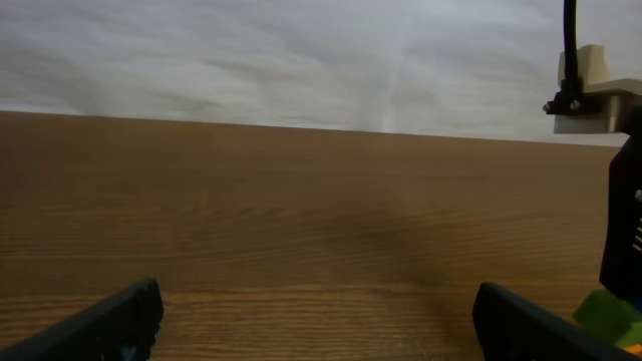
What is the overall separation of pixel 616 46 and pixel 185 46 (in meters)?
0.801

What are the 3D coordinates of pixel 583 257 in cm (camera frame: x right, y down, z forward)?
(33.2, 9.4, 39.8)

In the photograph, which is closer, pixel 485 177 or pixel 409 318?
pixel 409 318

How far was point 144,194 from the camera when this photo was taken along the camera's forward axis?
1.315 feet

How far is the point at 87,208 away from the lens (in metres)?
0.367

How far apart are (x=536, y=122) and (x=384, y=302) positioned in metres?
0.617

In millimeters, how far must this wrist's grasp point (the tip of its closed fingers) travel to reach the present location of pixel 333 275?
237

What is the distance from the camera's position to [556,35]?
0.596 m

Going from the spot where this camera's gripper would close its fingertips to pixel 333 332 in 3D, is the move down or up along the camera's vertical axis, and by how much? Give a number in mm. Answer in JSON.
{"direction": "down", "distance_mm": 91}

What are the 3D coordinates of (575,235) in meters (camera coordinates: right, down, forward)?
(0.353, 0.073, 0.436)

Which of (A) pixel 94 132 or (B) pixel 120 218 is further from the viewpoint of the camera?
(A) pixel 94 132

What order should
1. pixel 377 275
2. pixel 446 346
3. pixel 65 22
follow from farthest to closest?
pixel 65 22 > pixel 377 275 > pixel 446 346

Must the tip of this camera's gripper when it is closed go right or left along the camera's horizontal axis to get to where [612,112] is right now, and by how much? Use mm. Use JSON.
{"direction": "right", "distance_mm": 174}

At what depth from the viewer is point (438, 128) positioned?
0.676 meters

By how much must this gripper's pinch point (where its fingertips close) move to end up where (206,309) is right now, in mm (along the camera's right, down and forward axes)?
(-93, 74, 180)

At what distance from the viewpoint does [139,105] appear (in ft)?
1.875

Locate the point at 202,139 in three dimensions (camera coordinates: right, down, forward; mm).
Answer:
(-188, -69, 540)

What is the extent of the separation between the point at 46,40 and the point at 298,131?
41.8cm

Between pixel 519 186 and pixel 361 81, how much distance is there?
32.5 centimetres

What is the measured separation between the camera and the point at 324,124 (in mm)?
640

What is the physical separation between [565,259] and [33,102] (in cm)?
82.2

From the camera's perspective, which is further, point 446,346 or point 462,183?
point 462,183

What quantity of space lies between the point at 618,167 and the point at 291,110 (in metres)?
0.508

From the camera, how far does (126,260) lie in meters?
0.311

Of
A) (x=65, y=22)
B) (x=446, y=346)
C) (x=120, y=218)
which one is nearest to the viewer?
(x=446, y=346)

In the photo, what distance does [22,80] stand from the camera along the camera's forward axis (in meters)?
0.520

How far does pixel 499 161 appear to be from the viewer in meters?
0.608
